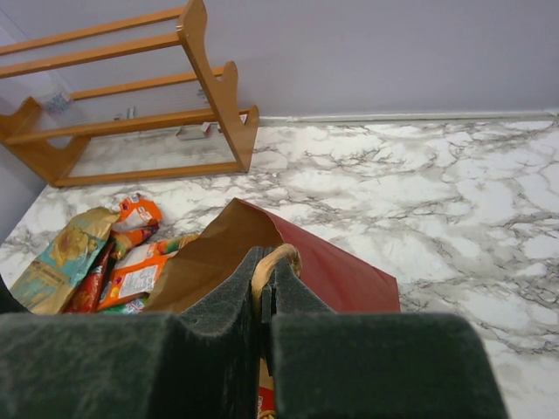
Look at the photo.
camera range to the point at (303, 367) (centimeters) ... 3.1
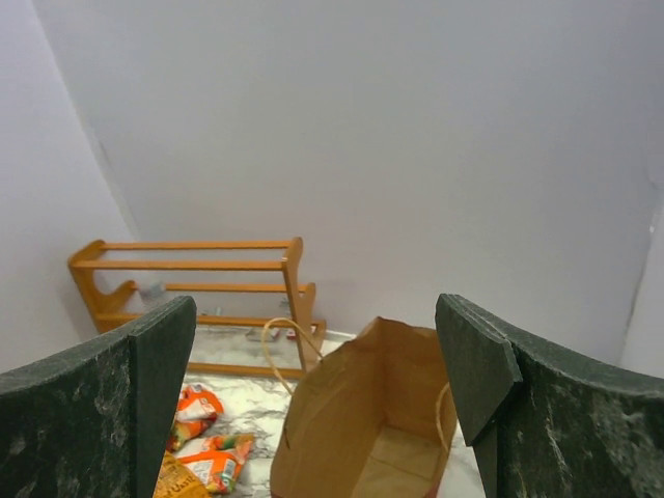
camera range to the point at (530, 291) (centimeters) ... 82.3
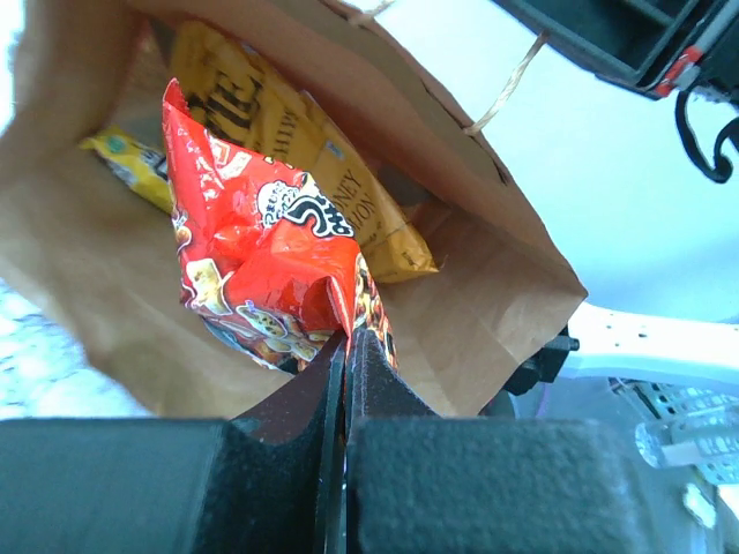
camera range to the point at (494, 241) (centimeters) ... 36.0
